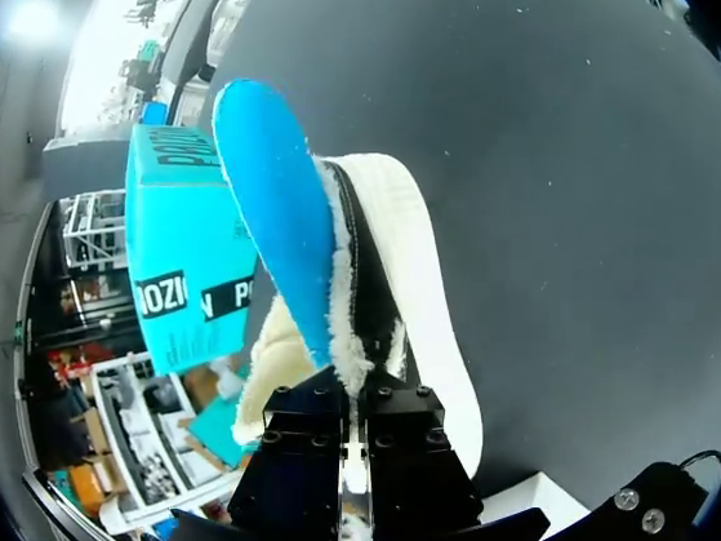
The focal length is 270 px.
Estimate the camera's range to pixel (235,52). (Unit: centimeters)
35 cm
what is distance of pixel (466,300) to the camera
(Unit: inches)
7 in
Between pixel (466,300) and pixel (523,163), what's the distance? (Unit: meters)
0.10 m
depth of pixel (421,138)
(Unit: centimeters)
18 cm
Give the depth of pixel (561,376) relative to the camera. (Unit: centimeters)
13 cm
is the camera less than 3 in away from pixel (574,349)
no
